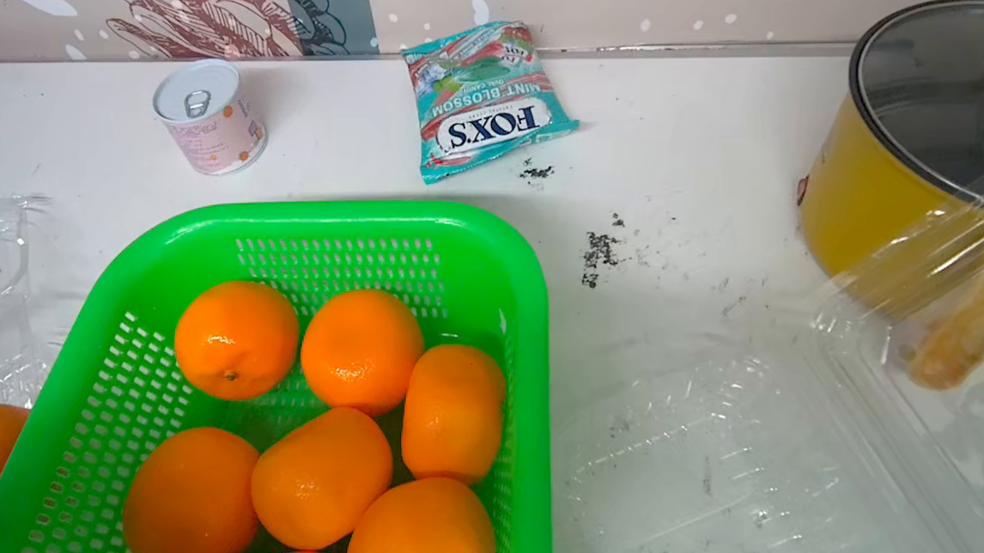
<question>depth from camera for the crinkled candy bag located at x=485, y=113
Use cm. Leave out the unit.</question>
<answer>49</answer>
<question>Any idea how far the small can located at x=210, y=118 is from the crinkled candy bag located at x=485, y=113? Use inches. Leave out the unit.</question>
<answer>9</answer>
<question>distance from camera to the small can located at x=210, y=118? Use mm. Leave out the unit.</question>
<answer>478</answer>
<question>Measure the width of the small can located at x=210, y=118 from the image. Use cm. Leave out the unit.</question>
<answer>7</answer>
